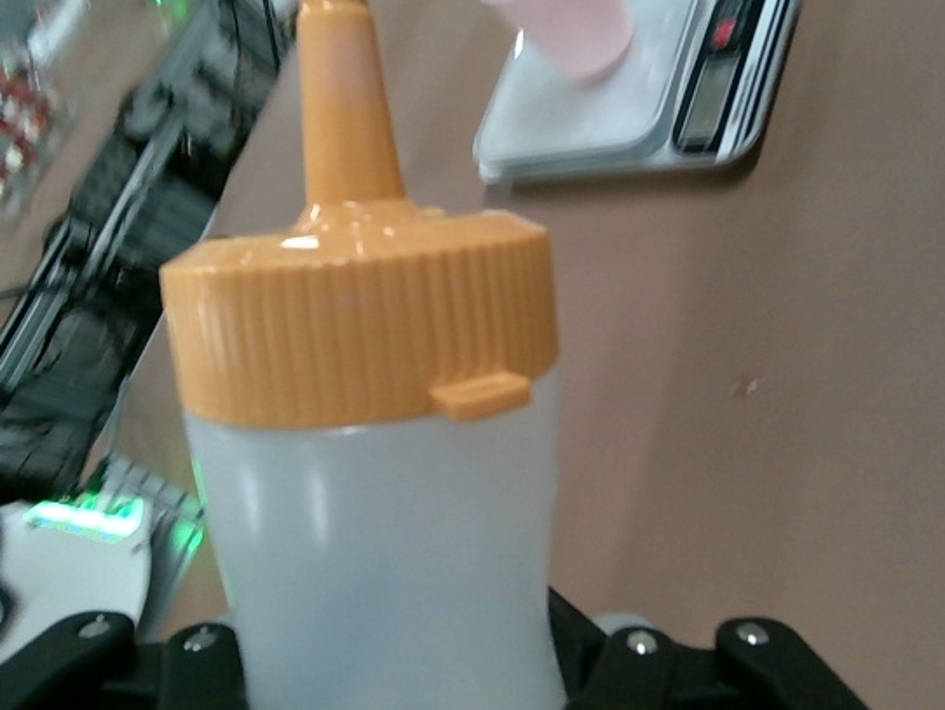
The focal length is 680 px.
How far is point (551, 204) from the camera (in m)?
0.462
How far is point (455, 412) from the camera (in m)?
0.083
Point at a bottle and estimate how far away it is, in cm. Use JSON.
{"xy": [367, 353], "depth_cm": 8.1}
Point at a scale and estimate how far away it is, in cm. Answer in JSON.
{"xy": [684, 102], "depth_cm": 40.1}
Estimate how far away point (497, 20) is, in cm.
61.0
